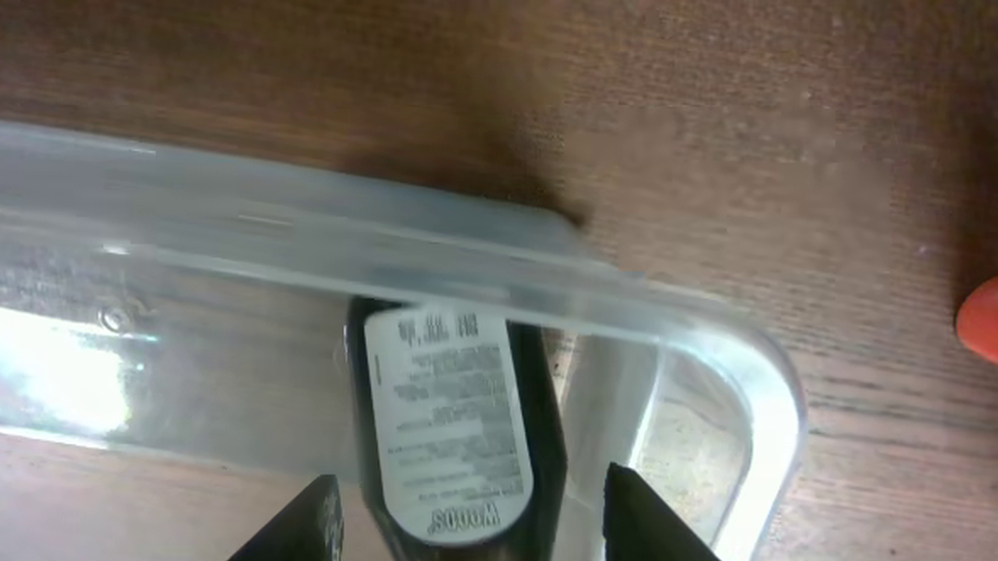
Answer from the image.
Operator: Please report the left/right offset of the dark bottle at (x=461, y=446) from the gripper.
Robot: 0.1 inches right
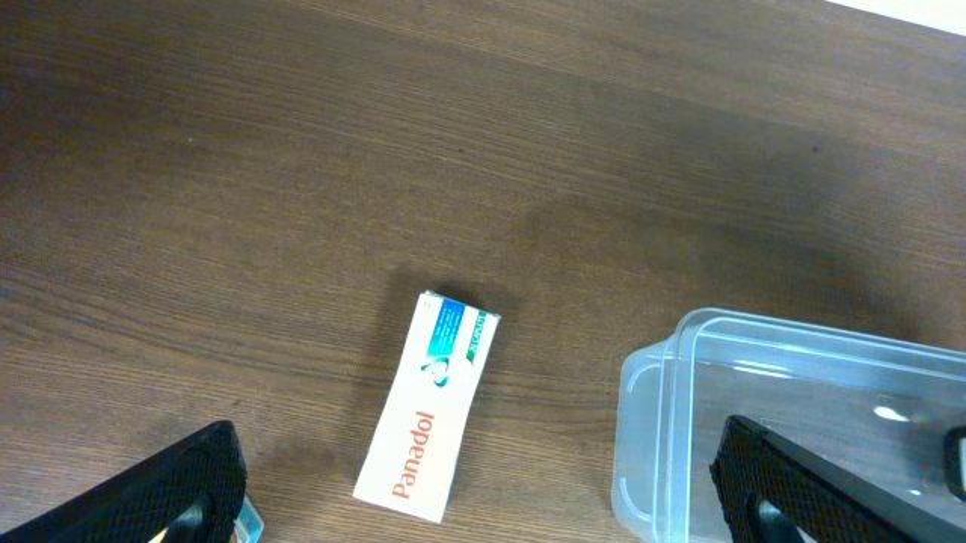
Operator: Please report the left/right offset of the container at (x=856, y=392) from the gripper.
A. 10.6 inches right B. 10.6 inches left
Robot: A. 10.6 inches right
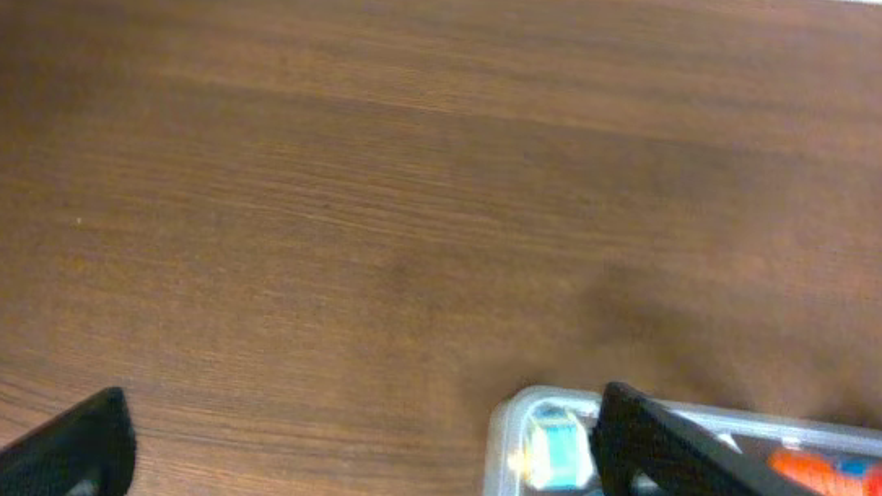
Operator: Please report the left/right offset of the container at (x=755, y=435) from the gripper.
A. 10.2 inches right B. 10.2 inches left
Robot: A. 10.2 inches right
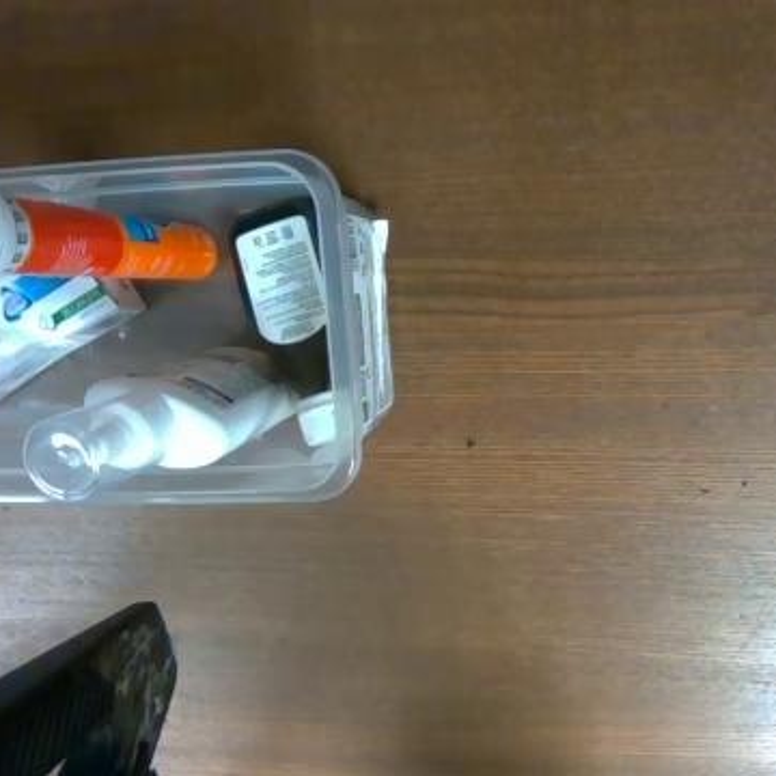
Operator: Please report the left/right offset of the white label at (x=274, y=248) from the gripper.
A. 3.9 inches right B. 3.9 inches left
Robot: B. 3.9 inches left
